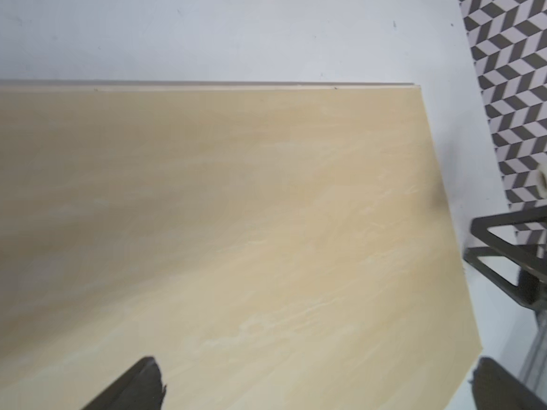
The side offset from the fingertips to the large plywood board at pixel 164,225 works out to 0.069 meters to the left.
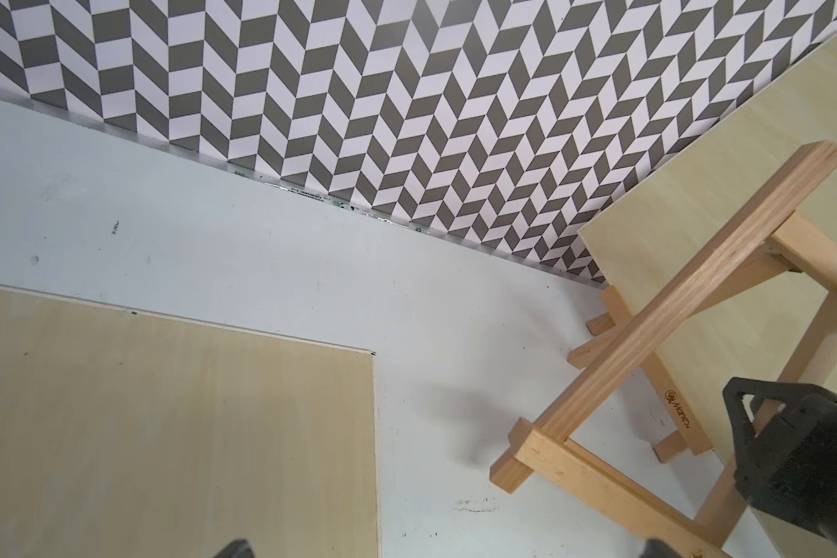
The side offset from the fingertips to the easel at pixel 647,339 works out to 0.149 meters to the right.
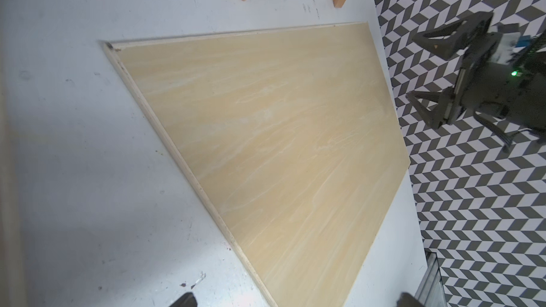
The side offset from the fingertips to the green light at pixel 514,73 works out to 0.287 meters to the right.
